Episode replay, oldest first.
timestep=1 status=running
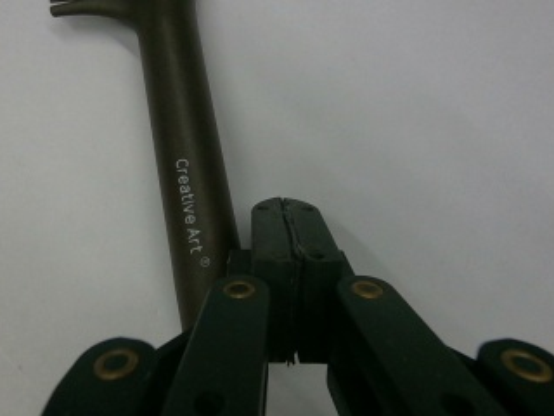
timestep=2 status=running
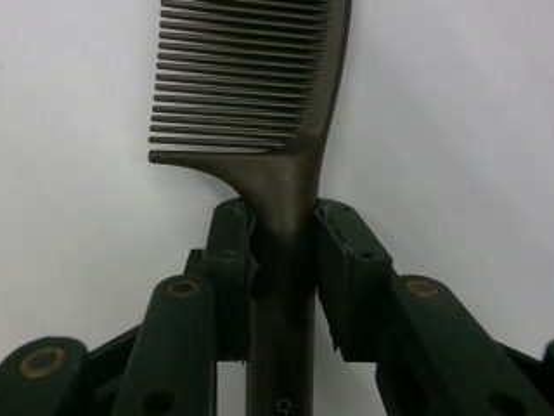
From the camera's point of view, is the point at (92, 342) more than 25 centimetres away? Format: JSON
{"result": false}
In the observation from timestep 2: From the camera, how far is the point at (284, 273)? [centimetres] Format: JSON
{"result_cm": 9.0}
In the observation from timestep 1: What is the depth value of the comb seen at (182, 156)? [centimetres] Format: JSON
{"result_cm": 10.3}
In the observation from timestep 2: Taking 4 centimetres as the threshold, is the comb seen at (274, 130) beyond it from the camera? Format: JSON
{"result": true}
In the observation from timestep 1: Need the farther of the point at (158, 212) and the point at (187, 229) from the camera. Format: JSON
{"result": "point at (158, 212)"}
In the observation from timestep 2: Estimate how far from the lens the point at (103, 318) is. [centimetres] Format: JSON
{"result_cm": 10.8}
